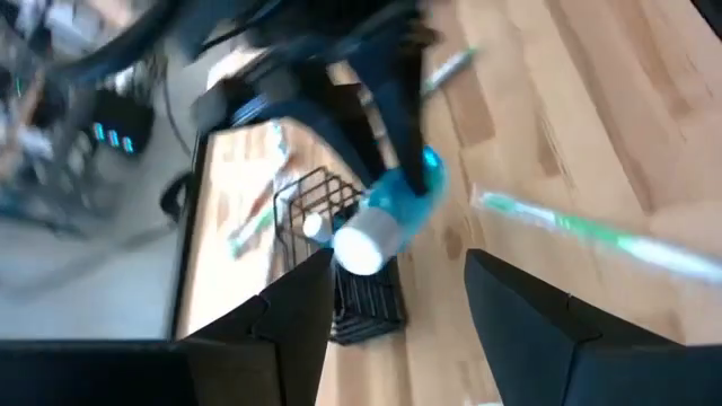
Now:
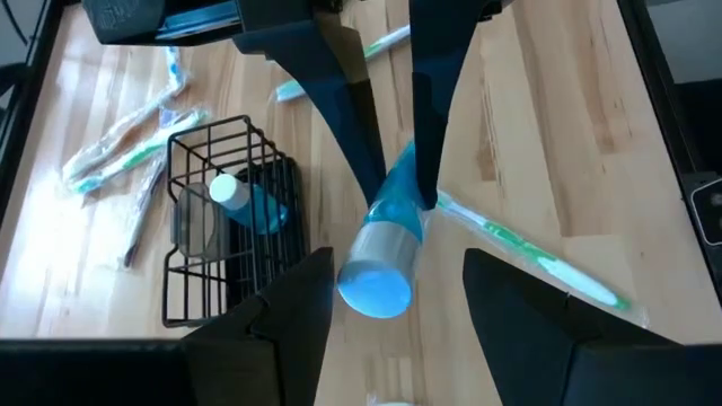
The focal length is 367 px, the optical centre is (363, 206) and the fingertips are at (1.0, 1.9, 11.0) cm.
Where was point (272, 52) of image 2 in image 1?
[291, 111]
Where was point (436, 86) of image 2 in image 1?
[384, 106]
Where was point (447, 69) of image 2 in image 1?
[388, 94]
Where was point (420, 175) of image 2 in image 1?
[406, 171]
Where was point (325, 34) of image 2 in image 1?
[317, 90]
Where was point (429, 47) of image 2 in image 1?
[373, 82]
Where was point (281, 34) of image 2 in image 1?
[289, 101]
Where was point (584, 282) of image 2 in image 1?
[677, 259]
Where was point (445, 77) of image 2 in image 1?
[388, 99]
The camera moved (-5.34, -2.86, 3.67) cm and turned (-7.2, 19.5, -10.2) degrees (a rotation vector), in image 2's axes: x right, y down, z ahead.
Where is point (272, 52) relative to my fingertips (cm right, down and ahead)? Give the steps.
Match in image 1: (291, 111)
Lens distortion: small
Corrected for the turn = (291, 111) rotated by (7.2, -19.5, 10.2) degrees = (167, 17)
Disparity in x = 167 - 272 = -105 px
Pixels from centre = 167 - 363 = -196 px
Depth = (focal length · move right - pixels from centre · move ahead) / disparity = (367 · (-5.34) - (-196) · 3.67) / (-105) = (-1959.78 - (-719.32)) / (-105) = -1240.46 / (-105) = 11.8 cm
Right of the camera = (x - centre x) · depth / focal length = (272 - 363) · 11.8 / 367 = -2.9 cm
Down from the camera = (y - centre y) · depth / focal length = (52 - 206) · 11.8 / 367 = -5.0 cm
From the fingertips = (right, down, depth) - fingertips = (-2.9, -5.0, 11.8) - (1.0, 1.9, 11.0) = (-3.9, -6.9, 0.8) cm
Is that point where the fingertips would close? no
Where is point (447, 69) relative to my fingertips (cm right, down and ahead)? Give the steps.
Match in image 1: (388, 94)
Lens distortion: small
Corrected for the turn = (388, 94) rotated by (7.2, -19.5, 10.2) degrees = (285, 32)
Disparity in x = 285 - 447 = -162 px
Pixels from centre = 285 - 363 = -78 px
Depth = (focal length · move right - pixels from centre · move ahead) / disparity = (367 · (-5.34) - (-78) · 3.67) / (-162) = (-1959.78 - (-286.26)) / (-162) = -1673.52 / (-162) = 10.3 cm
Right of the camera = (x - centre x) · depth / focal length = (447 - 363) · 10.3 / 367 = 2.4 cm
Down from the camera = (y - centre y) · depth / focal length = (69 - 206) · 10.3 / 367 = -3.8 cm
From the fingertips = (right, down, depth) - fingertips = (2.4, -3.8, 10.3) - (1.0, 1.9, 11.0) = (1.4, -5.7, -0.7) cm
Is that point where the fingertips would close? no
